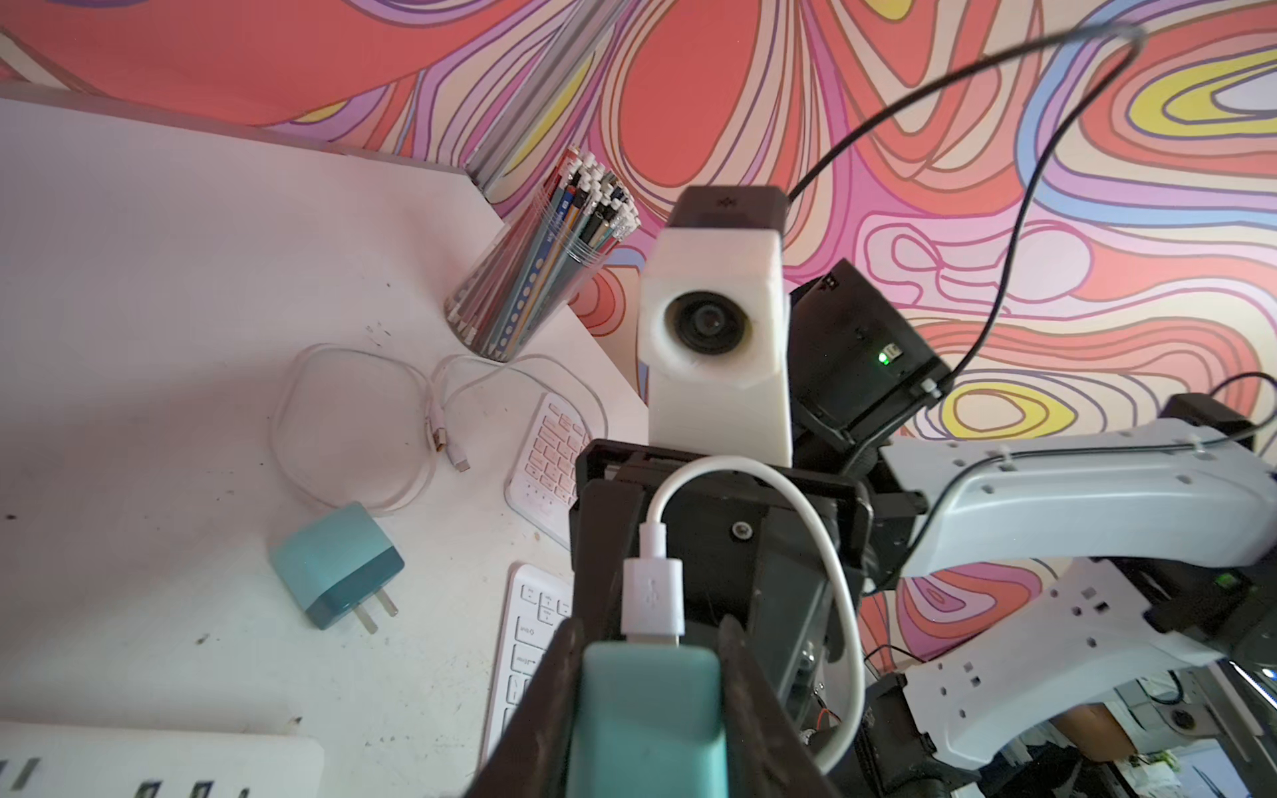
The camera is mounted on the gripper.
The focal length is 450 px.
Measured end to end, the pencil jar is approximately 168 mm.
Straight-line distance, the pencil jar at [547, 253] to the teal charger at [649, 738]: 354 mm.
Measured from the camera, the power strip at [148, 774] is 147 mm away.
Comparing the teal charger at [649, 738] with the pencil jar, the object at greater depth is the pencil jar.
